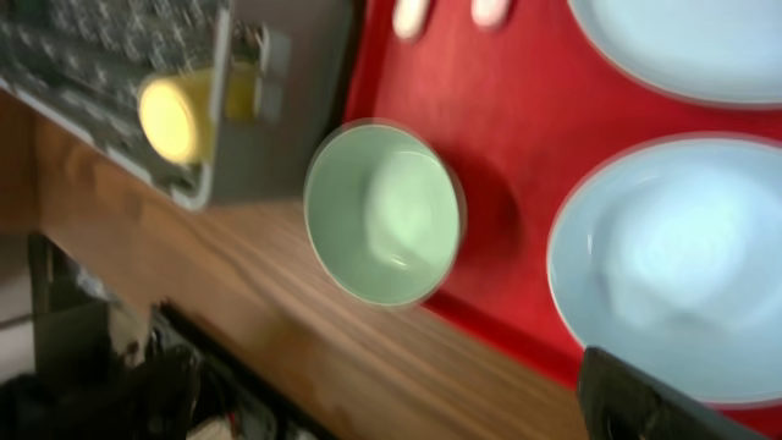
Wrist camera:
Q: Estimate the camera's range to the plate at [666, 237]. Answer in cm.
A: Roughly 21.1 cm.
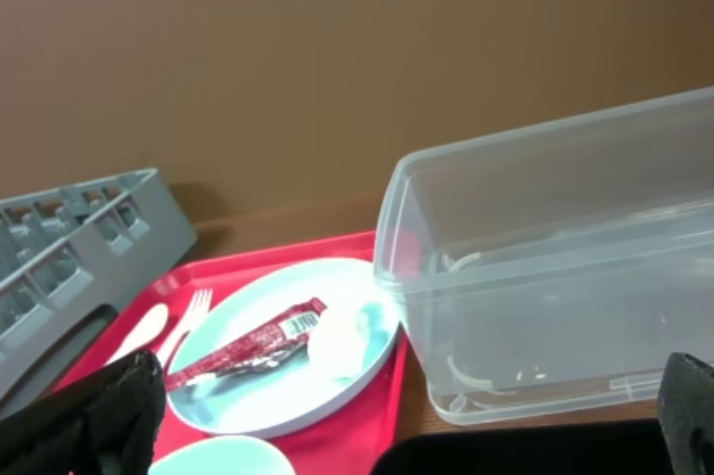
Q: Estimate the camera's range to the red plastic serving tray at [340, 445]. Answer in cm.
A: Roughly 31.0 cm.
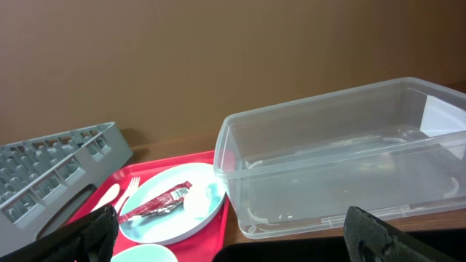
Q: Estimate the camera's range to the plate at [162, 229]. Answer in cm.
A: Roughly 35.2 cm.
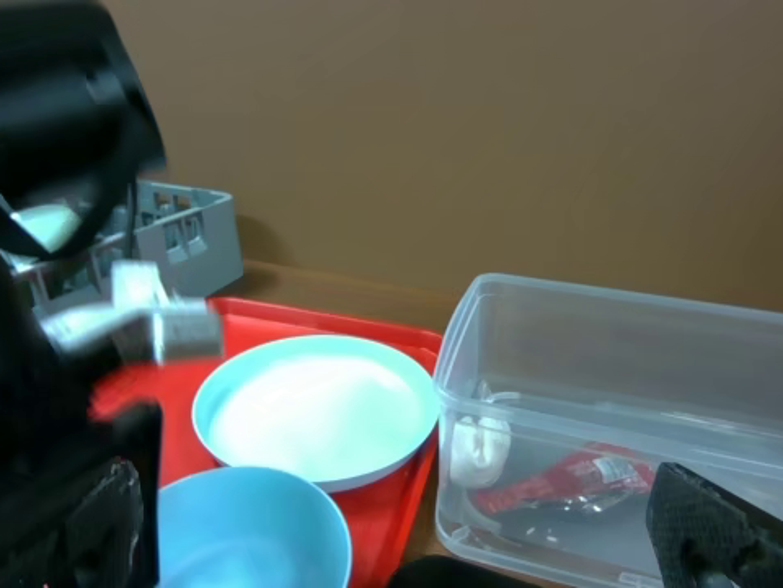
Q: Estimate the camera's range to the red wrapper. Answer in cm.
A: Roughly 29.5 cm.
